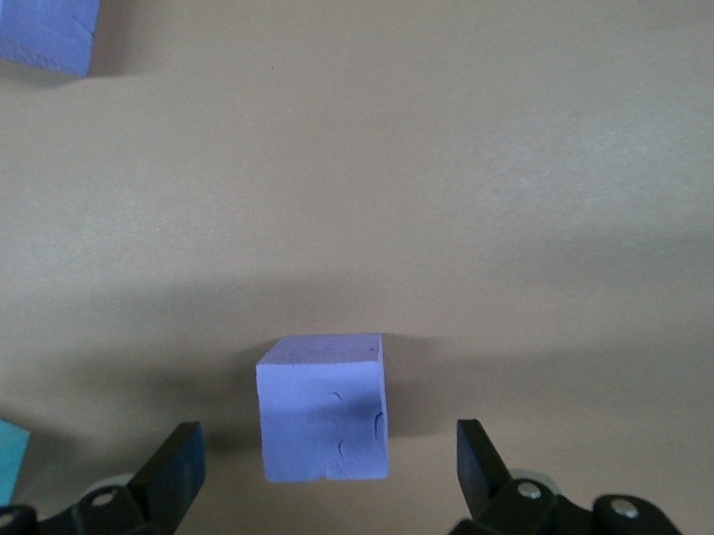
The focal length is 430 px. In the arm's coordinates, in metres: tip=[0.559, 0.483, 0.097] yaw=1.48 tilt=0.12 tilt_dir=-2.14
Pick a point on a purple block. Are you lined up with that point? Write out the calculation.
Purple block: at (320, 383)
Where the gripper would land: (343, 393)
Gap right in the image: about -0.011 m
Gap up in the image: about 0.005 m
Image right, in the arm's axes = (cos(yaw), sin(yaw)) = (cos(1.48), sin(1.48)) = (0.091, 0.996)
Image up, in the arm's axes = (-sin(yaw), cos(yaw)) = (-0.996, 0.091)
Move = gap right * image right + gap up * image up = -0.011 * (0.091, 0.996) + 0.005 * (-0.996, 0.091) = (-0.006, -0.011) m
Goal = tip + move = (0.559, 0.483) + (-0.006, -0.011) = (0.553, 0.472) m
Distance to move = sqrt((-0.006)^2 + (-0.011)^2) = 0.013 m
Lined up (within 0.02 m)? 0.013 < 0.02, so yes
